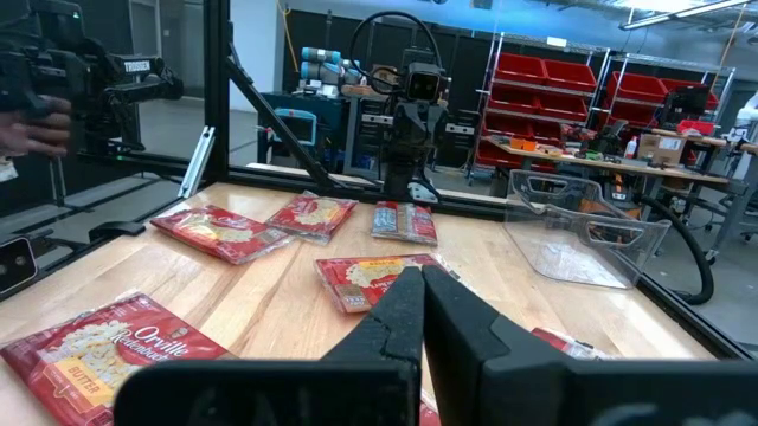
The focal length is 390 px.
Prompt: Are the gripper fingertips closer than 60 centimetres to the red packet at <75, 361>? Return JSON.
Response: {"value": true}

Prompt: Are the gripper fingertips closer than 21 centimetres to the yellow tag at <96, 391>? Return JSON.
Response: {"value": false}

